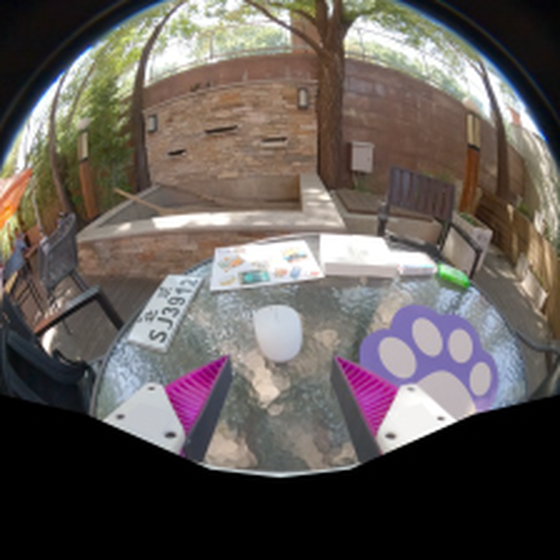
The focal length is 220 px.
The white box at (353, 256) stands 2.7 centimeters high.
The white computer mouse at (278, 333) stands 3.8 centimeters high.
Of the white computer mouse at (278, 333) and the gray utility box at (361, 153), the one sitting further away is the gray utility box.
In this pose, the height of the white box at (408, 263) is 1.7 centimeters.
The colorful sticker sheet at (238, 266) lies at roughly 43.7 centimeters from the camera.
